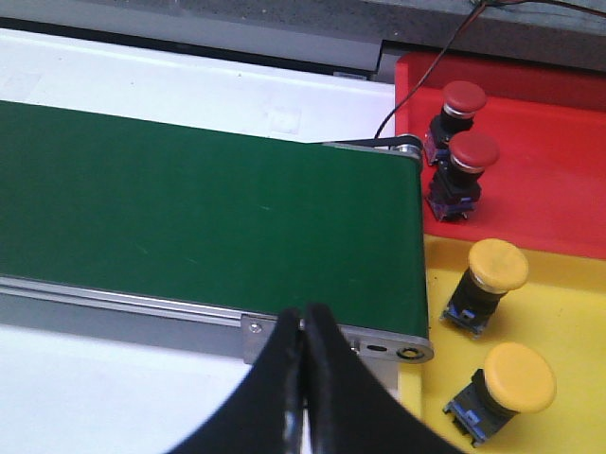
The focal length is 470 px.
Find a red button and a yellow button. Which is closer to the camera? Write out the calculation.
Red button: at (464, 96), depth: about 40.3 cm
Yellow button: at (521, 378), depth: about 24.9 cm
Depths: 24.9 < 40.3
Closer: yellow button
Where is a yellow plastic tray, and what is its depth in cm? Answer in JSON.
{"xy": [556, 314], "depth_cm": 36.1}
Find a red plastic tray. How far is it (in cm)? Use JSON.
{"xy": [542, 202], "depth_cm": 43.6}
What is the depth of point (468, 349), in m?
0.340
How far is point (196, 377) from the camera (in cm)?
31.5
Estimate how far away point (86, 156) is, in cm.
34.0
